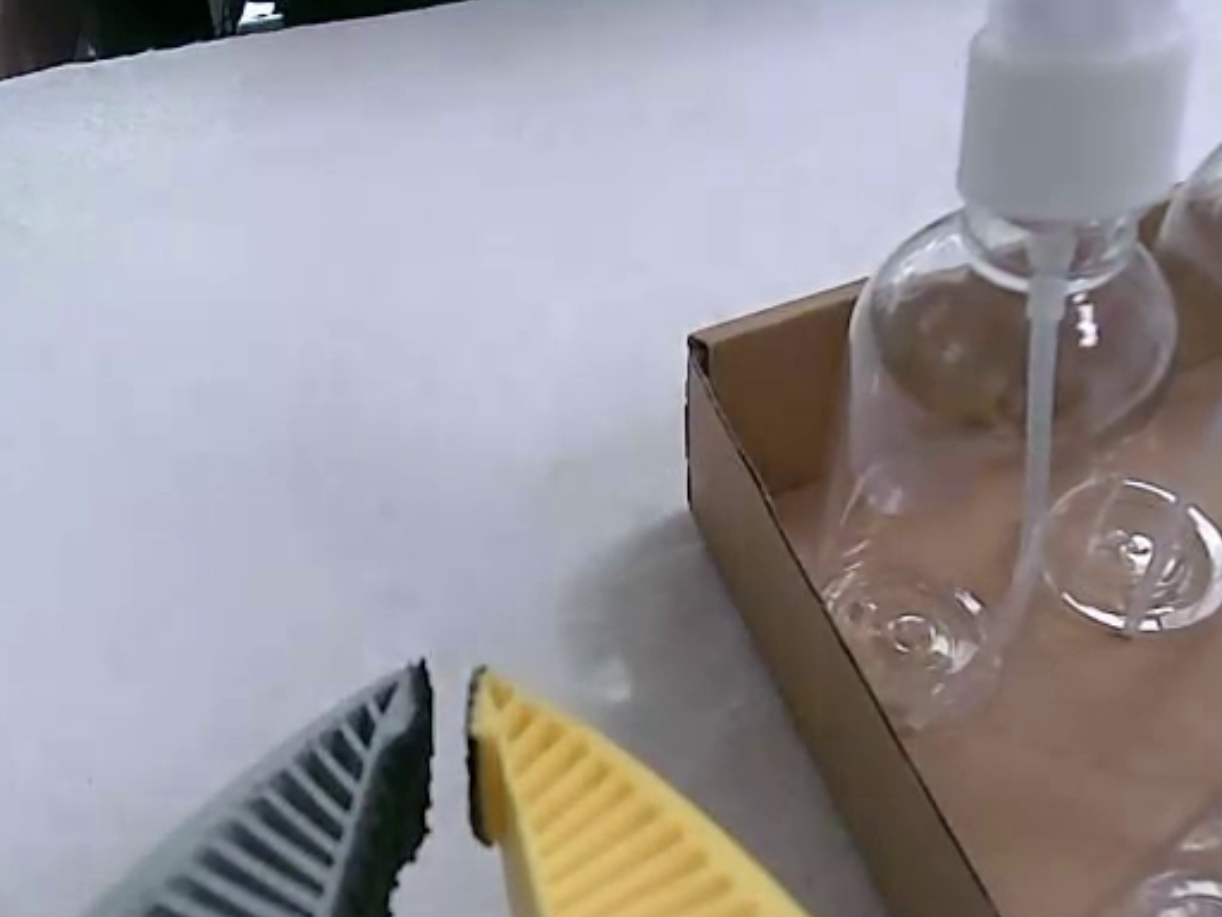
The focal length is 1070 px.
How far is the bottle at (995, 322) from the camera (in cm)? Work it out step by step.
Physical size ≈ 4.0 cm
Edge pixels: (876, 275), (1159, 389)
Size in pixels = √((1159 - 876)² + (389 - 275)²) = 305 px
Depth = focal length × physical size / size in pixels = 1070 × 4.0 / 305 = 14.0 cm
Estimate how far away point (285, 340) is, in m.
0.295
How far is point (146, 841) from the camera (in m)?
0.210
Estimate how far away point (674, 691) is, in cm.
21.7
